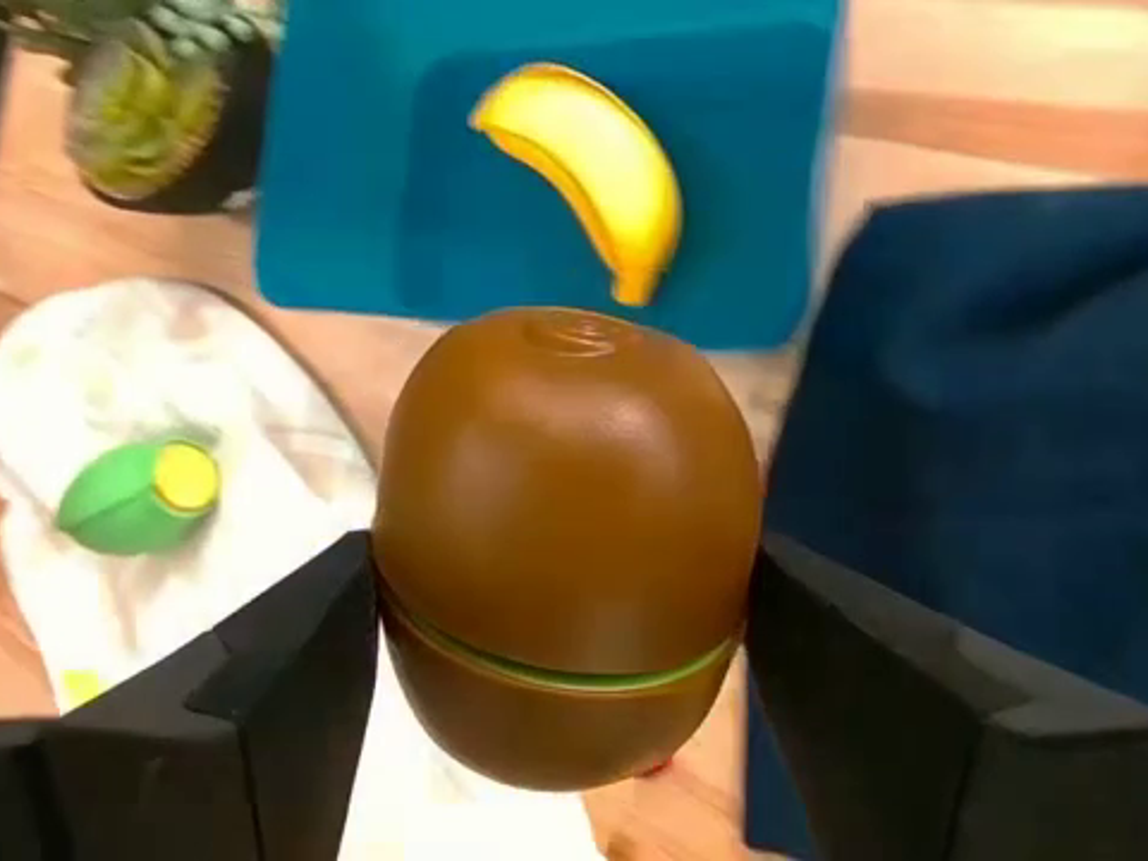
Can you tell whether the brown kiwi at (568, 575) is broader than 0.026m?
yes
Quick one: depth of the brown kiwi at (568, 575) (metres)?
0.084m
